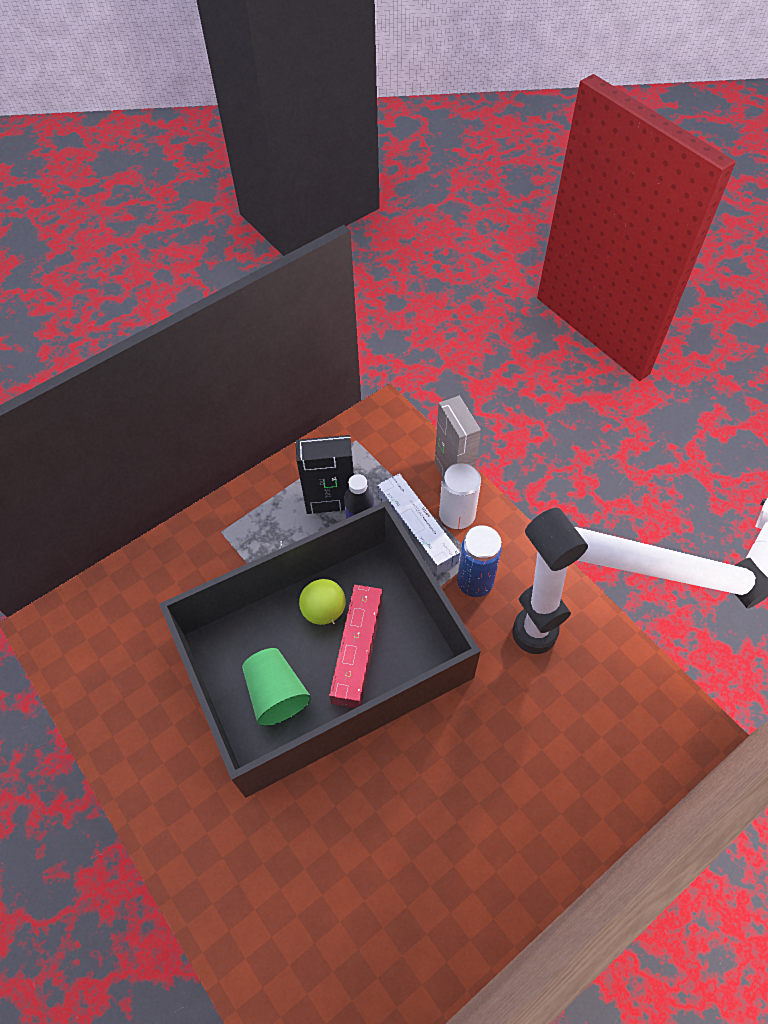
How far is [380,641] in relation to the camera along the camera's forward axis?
1331 millimetres

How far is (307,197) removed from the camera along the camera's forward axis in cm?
259.8

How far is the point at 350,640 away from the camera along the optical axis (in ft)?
4.23

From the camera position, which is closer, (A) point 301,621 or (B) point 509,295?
(A) point 301,621

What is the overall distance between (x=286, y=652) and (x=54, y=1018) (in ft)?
3.18

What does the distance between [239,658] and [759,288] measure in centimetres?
218.5

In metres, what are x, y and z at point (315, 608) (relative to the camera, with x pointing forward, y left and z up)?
(1.291, 0.110, -0.155)

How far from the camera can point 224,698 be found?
128.5 centimetres

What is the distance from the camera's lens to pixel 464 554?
1.27 m

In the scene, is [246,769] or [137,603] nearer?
[246,769]

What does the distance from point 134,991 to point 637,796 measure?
112.4cm

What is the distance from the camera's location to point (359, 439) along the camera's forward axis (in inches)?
61.05

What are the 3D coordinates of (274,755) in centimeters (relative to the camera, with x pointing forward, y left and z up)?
(112.1, 15.3, -34.0)

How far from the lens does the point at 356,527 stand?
133.7 cm

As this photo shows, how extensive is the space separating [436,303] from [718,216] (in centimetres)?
107.7

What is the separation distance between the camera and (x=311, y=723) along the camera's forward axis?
1.26 meters

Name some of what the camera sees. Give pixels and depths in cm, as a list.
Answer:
- box (455, 435): 134.2 cm

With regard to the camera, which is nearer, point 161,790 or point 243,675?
point 161,790
